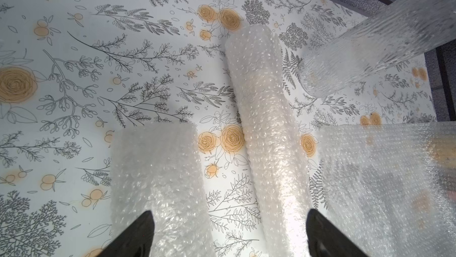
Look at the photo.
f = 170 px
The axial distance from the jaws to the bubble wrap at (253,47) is 17.9 cm.
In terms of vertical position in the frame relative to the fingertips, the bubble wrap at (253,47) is further up.
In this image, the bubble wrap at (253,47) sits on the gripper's right.
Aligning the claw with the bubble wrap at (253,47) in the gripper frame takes 3.4 cm to the right and 6.7 cm up.
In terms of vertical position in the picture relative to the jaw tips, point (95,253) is further down.
